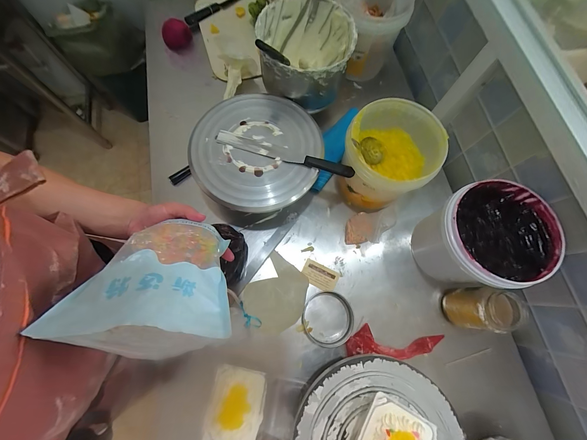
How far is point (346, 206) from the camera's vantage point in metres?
0.662

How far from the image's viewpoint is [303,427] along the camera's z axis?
1.374ft

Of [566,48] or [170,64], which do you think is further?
[566,48]

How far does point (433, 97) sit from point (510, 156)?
0.292m

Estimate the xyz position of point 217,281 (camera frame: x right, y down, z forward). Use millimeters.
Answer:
(-92, 75, 299)

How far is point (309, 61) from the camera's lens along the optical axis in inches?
26.95

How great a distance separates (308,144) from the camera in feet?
1.825

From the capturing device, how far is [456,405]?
54.4 centimetres

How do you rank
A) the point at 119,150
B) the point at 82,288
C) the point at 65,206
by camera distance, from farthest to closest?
the point at 119,150 → the point at 65,206 → the point at 82,288

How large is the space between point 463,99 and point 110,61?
59.40 inches

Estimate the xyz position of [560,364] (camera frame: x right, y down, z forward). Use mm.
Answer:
(570, 309, 527)

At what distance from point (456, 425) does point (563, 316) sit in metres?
0.314

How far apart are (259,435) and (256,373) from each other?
0.424 ft

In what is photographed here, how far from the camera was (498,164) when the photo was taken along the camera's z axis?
0.569 meters

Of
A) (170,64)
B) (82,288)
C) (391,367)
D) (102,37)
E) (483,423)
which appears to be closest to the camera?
(82,288)

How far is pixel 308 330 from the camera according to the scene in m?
0.564

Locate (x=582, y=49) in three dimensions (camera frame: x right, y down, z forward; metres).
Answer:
(1.522, -0.900, 1.298)

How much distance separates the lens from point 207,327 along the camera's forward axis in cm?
23.4

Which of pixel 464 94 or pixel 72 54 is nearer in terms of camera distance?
pixel 464 94

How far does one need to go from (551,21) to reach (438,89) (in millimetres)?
1104

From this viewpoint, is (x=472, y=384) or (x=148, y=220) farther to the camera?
(x=472, y=384)

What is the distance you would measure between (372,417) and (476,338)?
0.357 metres

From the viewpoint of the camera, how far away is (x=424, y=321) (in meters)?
0.589
